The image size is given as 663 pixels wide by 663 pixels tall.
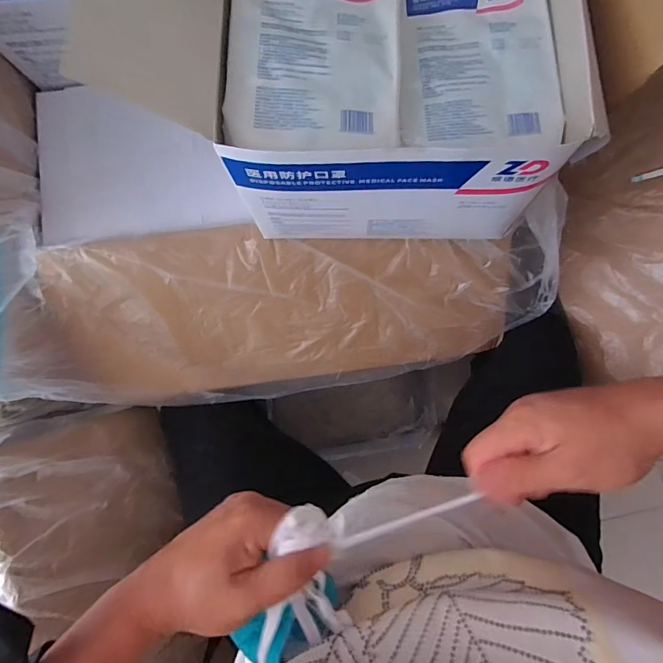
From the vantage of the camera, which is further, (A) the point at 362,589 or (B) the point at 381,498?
(B) the point at 381,498

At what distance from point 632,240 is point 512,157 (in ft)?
1.012

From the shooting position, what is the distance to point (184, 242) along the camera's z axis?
463 mm

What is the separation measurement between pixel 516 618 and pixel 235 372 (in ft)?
1.320

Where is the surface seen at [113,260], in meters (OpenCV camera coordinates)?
(-0.232, -0.076, 0.460)

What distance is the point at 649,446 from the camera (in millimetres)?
216

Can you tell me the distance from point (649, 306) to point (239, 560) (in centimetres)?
52.4

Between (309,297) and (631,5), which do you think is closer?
(631,5)

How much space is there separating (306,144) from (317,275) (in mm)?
199

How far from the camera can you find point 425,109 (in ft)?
1.052

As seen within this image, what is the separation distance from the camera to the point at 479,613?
220mm

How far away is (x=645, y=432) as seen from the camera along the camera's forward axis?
8.52 inches

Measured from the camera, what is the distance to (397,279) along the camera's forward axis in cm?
48.9

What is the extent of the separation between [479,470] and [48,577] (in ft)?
1.462

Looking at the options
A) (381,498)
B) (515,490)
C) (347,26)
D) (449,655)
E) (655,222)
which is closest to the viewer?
(449,655)

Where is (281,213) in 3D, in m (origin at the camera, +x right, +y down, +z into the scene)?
(-0.045, -0.110, 0.390)

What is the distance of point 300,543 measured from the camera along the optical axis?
9.93 inches

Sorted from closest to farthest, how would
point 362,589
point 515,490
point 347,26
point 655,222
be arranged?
1. point 515,490
2. point 362,589
3. point 347,26
4. point 655,222

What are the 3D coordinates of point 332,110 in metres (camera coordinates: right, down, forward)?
(0.001, -0.162, 0.304)

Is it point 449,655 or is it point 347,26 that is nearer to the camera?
point 449,655

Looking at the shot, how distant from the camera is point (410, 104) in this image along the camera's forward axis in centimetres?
32.2

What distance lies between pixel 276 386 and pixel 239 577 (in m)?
0.300

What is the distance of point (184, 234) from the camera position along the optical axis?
460mm
